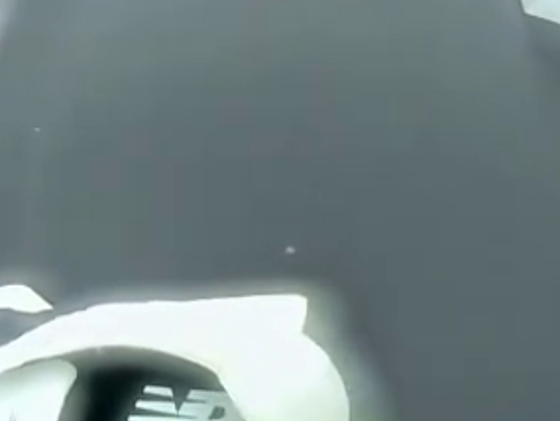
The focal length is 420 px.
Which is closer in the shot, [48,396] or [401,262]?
[48,396]

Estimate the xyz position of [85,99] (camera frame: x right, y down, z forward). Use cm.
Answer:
(-11.6, -7.0, 22.4)

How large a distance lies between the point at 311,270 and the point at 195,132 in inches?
3.66

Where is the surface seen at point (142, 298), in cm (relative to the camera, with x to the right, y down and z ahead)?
(-6.9, 4.1, 19.5)

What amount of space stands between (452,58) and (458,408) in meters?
0.192

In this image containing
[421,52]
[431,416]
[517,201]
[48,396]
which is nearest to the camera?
[48,396]

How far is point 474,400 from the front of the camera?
17.3 cm

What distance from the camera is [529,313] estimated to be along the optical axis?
7.10 inches

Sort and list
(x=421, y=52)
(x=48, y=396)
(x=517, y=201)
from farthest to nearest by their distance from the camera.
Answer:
1. (x=421, y=52)
2. (x=517, y=201)
3. (x=48, y=396)

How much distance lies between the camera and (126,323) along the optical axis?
4.28 inches

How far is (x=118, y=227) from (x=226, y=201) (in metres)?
0.058

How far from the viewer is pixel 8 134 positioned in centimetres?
22.4

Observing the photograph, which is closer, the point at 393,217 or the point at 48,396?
the point at 48,396

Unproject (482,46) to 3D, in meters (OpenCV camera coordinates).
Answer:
(0.117, -0.105, 0.217)

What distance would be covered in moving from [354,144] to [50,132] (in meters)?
0.176

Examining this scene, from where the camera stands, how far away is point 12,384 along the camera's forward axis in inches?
4.11

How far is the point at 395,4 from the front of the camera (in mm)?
226

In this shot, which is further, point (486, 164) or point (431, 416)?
point (486, 164)

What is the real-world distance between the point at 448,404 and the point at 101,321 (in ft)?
0.529

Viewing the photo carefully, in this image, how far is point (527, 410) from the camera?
0.169 metres

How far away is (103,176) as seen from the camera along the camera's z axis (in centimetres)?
21.1

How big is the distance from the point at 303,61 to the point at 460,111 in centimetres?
8.9

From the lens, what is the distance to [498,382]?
174mm
